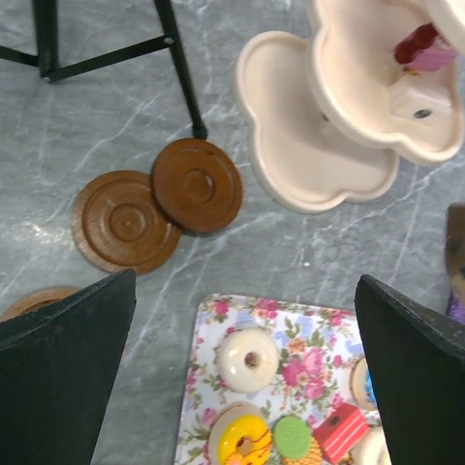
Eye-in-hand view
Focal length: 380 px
If y counts upward from the bottom of the image, does max(y of the white-iced toy doughnut at (248, 353), y of the green macaron at (292, 431)) equal the y of the white-iced toy doughnut at (248, 353)?
Yes.

Suppose the wrist-camera picture is spun 180 degrees. Of the green macaron at (292, 431) or the white-iced toy doughnut at (248, 353), which ends up closer to the image's bottom?
The white-iced toy doughnut.

